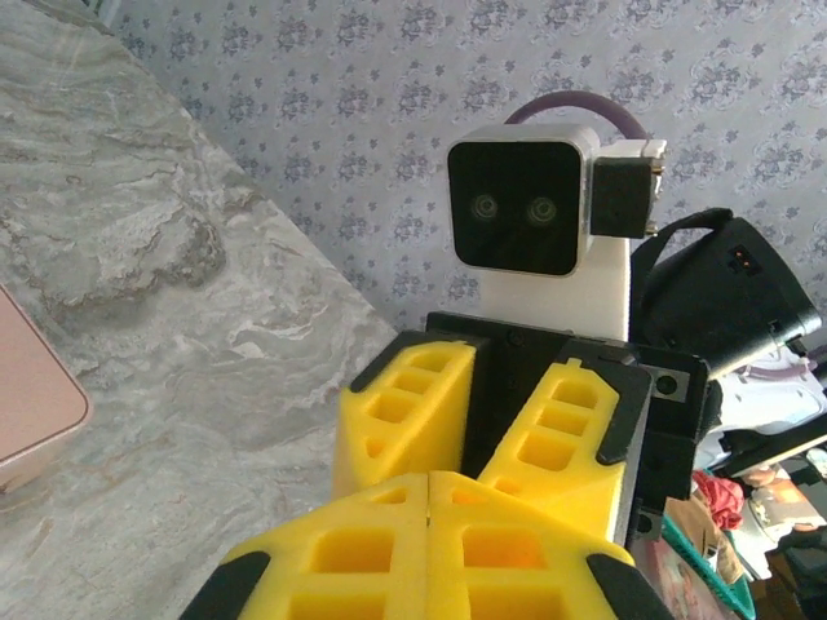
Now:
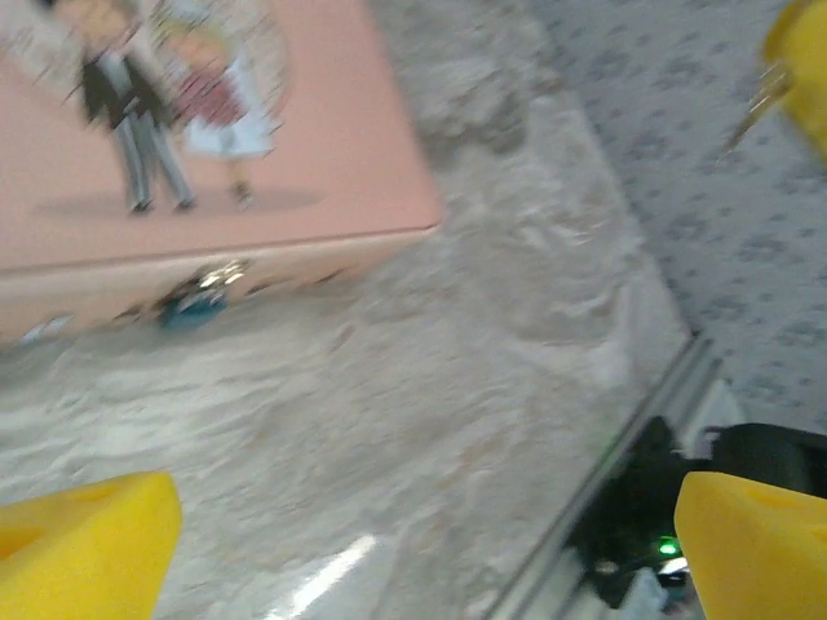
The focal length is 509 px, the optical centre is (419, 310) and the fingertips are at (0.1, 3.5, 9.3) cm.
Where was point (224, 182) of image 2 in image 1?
out of view
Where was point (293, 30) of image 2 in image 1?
out of view
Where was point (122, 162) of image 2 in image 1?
out of view
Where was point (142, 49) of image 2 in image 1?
out of view
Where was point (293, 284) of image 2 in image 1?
out of view
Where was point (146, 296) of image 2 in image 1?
out of view
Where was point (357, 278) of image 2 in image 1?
[44, 473]
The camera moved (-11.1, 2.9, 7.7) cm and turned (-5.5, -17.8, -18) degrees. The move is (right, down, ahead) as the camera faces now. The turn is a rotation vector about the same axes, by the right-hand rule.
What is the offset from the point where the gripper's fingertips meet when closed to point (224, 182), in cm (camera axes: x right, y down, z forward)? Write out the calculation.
Same point in image 1: out of view, so can't triangulate
Depth by eye ≈ 19.6 cm
Right of the camera = (x − centre x) × depth / focal length = (224 − 419) × 19.6 / 509 = -7.5 cm
Down from the camera = (y − centre y) × depth / focal length = (182 − 310) × 19.6 / 509 = -4.9 cm
From the fingertips = (right, down, depth) − fingertips = (-7.5, -4.9, 19.6) − (0.1, 3.5, 9.3) = (-7.6, -8.4, 10.3) cm
Between the fingers? no
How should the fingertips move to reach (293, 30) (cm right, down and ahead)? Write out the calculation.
Same point in image 1: out of view, so can't triangulate
Depth by eye ≈ 24.1 cm
Right of the camera = (x − centre x) × depth / focal length = (293 − 419) × 24.1 / 509 = -6.0 cm
Down from the camera = (y − centre y) × depth / focal length = (30 − 310) × 24.1 / 509 = -13.3 cm
From the fingertips = (right, down, depth) − fingertips = (-6.0, -13.3, 24.1) − (0.1, 3.5, 9.3) = (-6.1, -16.8, 14.8) cm
Between the fingers? no
